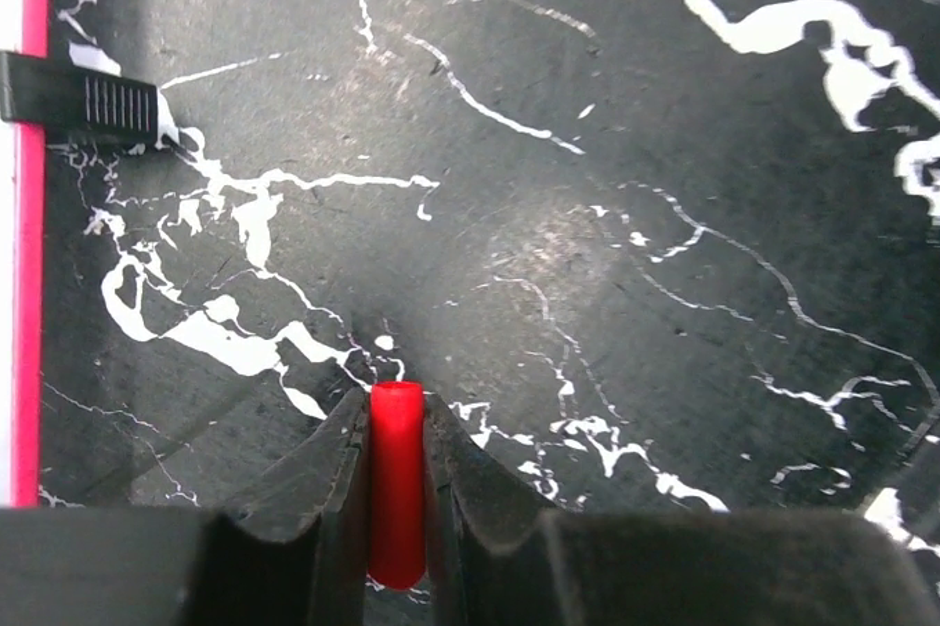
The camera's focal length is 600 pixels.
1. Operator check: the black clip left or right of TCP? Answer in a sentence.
Pretty sure it's left.
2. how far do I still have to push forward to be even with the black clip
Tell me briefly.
Close to 33 mm.
